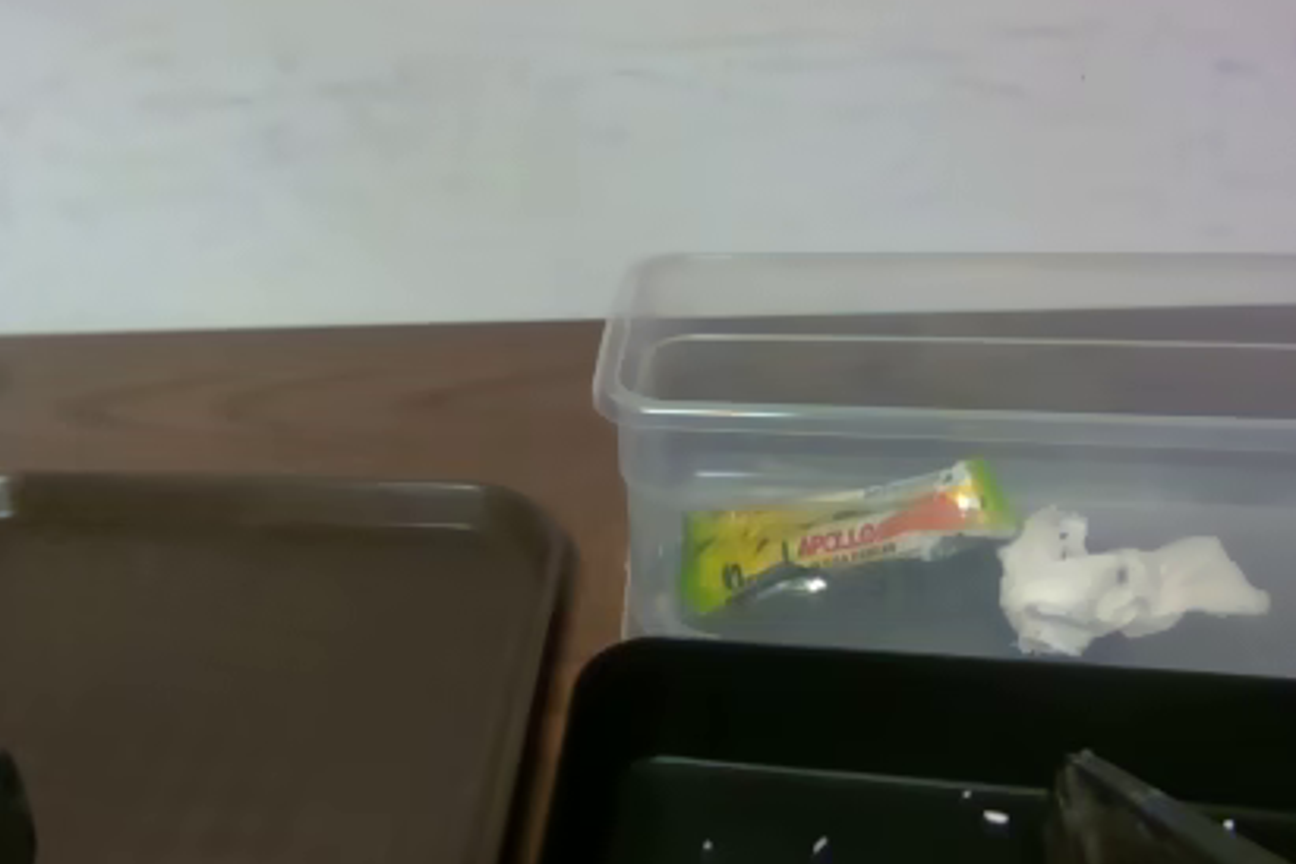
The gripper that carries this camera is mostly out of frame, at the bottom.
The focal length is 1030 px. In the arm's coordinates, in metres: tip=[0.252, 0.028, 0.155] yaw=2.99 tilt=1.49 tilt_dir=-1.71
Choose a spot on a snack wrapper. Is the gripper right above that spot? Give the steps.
Snack wrapper: pixel (890, 521)
Going straight down, the gripper lands: below the picture
Gap right in the picture ≈ 0.114 m
Gap up in the picture ≈ 0.239 m
Picture right, in the arm's axes = (cos(yaw), sin(yaw)) = (cos(2.99), sin(2.99)) = (-0.989, 0.151)
Picture up, in the arm's axes = (-sin(yaw), cos(yaw)) = (-0.151, -0.989)
Move = gap right × picture right + gap up × picture up = 0.114 × (-0.989, 0.151) + 0.239 × (-0.151, -0.989) = (-0.149, -0.219) m
Target = tip + move = (0.252, 0.028) + (-0.149, -0.219) = (0.103, -0.191) m
Distance to move = √((-0.149)² + (-0.219)²) = 0.265 m
Lined up (within 0.02 m)? 0.265 ≥ 0.02, so no
